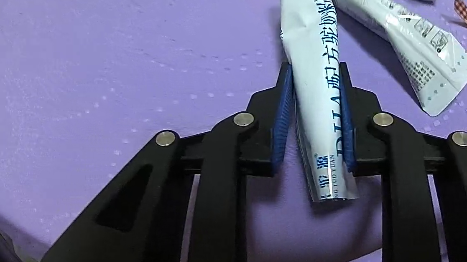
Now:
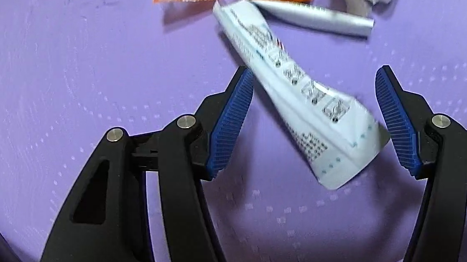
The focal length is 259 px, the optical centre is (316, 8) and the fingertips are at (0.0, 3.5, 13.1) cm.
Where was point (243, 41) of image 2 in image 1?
out of view
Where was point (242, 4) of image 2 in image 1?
out of view
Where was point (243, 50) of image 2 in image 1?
out of view
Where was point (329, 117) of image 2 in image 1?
[435, 48]
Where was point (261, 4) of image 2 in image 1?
out of view
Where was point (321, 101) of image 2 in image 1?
[429, 34]
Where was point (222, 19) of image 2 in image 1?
out of view
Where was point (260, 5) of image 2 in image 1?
out of view
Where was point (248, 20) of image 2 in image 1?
out of view
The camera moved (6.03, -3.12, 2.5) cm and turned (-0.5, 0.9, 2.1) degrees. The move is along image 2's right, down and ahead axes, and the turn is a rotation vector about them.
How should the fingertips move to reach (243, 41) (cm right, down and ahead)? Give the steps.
Match in image 1: out of view, so can't triangulate
Depth ≈ 14.1 cm
Right of the camera ≈ -4.1 cm
Down from the camera ≈ 1.9 cm
From the fingertips = (right, down, depth) - fingertips = (-4.1, 1.9, 14.1) - (0.0, 3.5, 13.1) = (-4.1, -1.6, 1.0) cm
Would the fingertips close on that exact spot? maybe
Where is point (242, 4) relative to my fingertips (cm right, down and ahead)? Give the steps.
Match in image 1: out of view, so can't triangulate
Depth ≈ 17.1 cm
Right of the camera = (x - centre x) × depth / focal length = (242 - 316) × 17.1 / 259 = -4.9 cm
Down from the camera = (y - centre y) × depth / focal length = (4 - 8) × 17.1 / 259 = -0.3 cm
From the fingertips = (right, down, depth) - fingertips = (-4.9, -0.3, 17.1) - (0.0, 3.5, 13.1) = (-4.9, -3.8, 4.0) cm
Would the fingertips close on that exact spot? no
